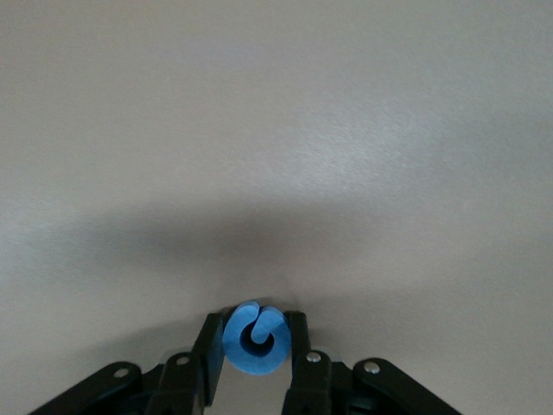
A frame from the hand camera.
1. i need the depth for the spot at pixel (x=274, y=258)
6.0 inches
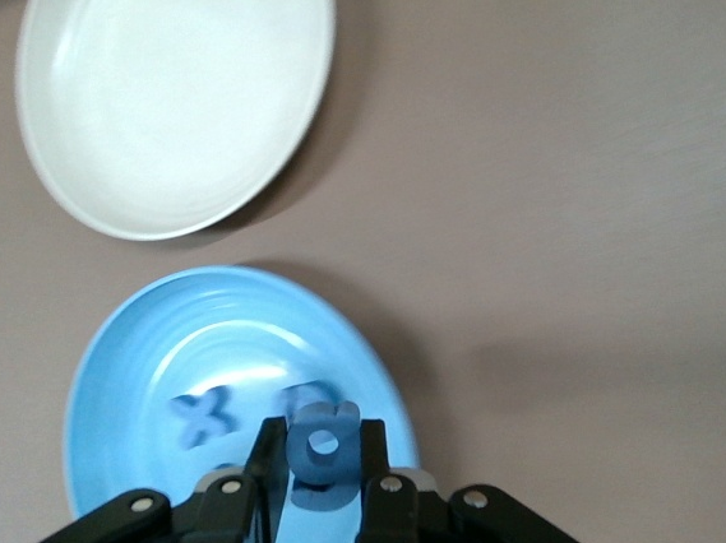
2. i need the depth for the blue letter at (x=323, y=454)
5.6 inches
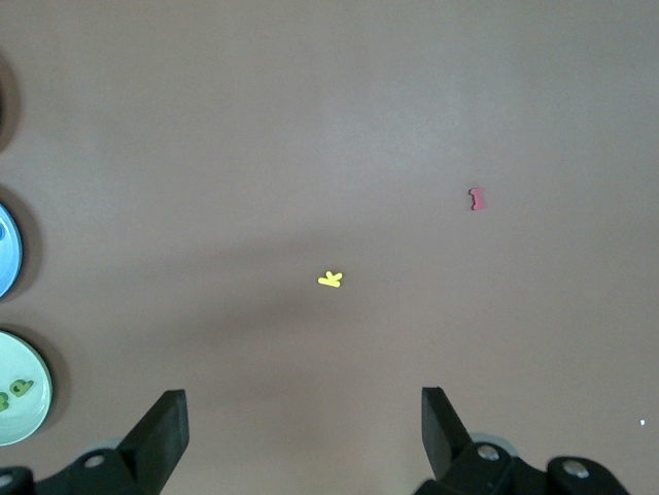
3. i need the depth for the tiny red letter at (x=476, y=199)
22.8 inches
